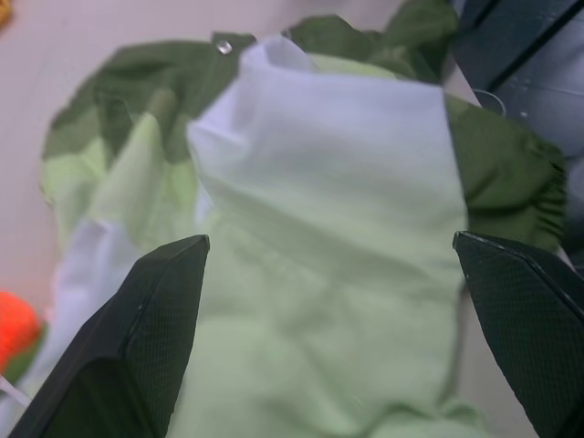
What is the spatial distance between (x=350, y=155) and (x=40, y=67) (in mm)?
317

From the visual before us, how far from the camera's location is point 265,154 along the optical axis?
0.613 ft

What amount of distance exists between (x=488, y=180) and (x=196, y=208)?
0.525 feet

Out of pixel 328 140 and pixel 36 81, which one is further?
pixel 36 81

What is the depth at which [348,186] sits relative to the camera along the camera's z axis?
173 millimetres

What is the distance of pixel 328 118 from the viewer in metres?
0.17

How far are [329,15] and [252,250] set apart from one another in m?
0.23

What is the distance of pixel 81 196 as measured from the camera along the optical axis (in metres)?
0.23

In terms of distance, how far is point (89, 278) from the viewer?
0.17 m

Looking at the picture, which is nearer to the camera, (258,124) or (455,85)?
(258,124)

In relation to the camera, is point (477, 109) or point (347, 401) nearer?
point (347, 401)

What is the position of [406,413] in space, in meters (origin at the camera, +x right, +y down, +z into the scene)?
(0.044, 0.075, 0.138)

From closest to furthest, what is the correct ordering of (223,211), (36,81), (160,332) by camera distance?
1. (160,332)
2. (223,211)
3. (36,81)

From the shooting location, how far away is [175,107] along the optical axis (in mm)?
244

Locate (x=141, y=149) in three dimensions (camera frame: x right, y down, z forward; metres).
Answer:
(-0.089, -0.043, 0.214)

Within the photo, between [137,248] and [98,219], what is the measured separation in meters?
0.03

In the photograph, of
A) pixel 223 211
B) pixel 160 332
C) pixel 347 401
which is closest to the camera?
pixel 160 332

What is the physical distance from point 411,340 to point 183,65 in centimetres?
24.8

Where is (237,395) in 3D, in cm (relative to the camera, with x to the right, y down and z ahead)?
(-2.2, 7.2, 14.6)

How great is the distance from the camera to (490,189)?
0.19 m

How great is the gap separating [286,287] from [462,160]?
0.384 feet

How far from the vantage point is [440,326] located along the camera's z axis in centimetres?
15.0

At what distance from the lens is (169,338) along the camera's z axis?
2.79 inches
